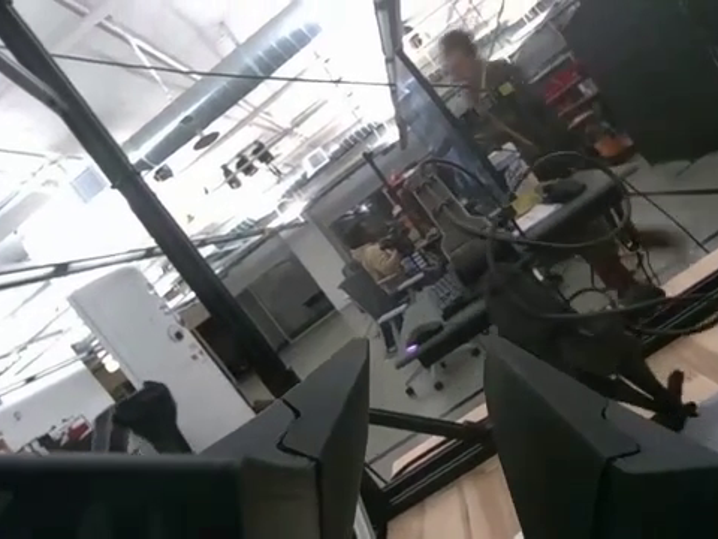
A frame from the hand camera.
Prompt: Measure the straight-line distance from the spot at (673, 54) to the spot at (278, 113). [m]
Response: 3.39 metres.

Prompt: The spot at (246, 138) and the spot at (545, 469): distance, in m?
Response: 4.95 metres.

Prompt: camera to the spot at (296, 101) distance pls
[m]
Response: 4.65 metres.

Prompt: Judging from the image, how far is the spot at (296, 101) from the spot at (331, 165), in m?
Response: 0.68 metres.

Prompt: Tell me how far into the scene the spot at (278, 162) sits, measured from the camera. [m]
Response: 4.80 metres.

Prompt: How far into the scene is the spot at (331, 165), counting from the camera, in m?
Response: 4.83 metres.

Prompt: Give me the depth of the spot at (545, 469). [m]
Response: 0.07 metres.

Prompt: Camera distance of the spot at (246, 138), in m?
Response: 4.72 metres.

